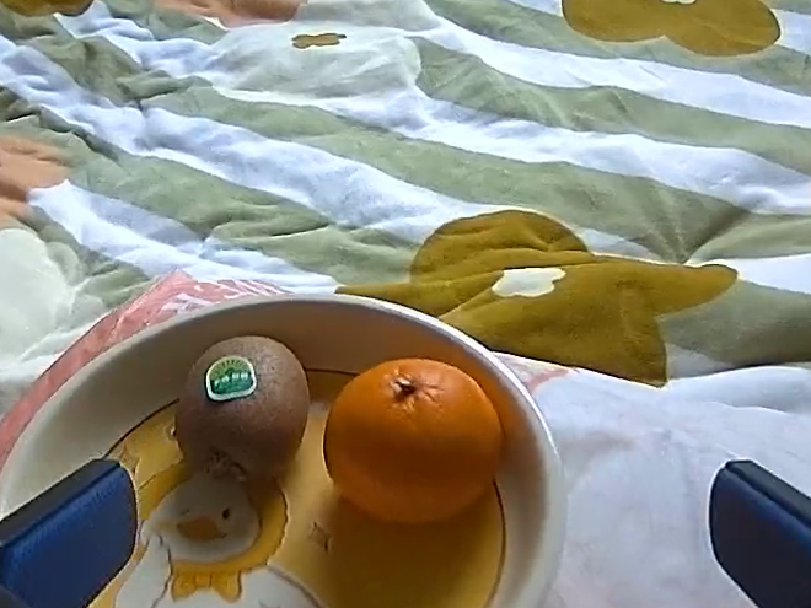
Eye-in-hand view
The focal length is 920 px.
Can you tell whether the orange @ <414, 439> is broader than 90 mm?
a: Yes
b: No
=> b: No
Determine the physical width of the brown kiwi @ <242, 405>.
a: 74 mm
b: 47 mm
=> b: 47 mm
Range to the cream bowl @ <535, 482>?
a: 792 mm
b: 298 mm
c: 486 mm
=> b: 298 mm
